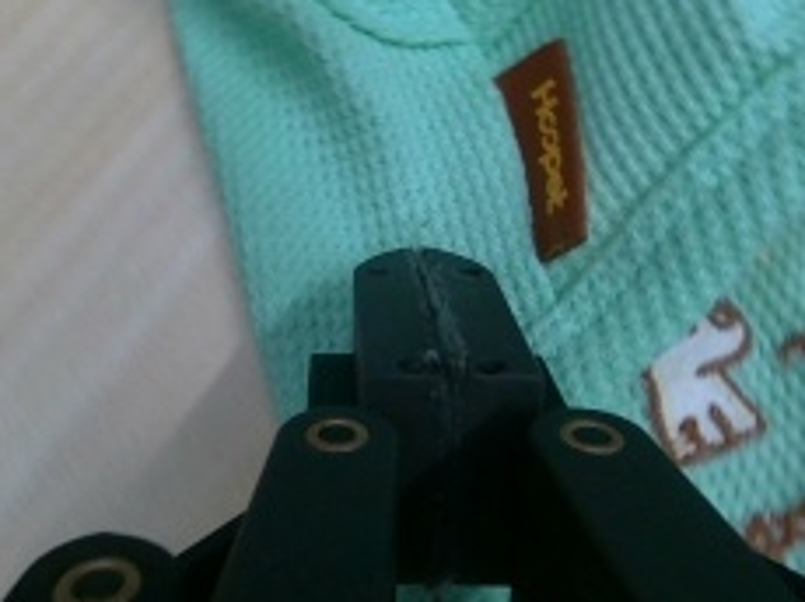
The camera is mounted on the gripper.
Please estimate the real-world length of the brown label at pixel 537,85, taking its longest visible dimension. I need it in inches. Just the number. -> 1.1
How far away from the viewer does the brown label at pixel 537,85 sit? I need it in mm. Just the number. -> 106
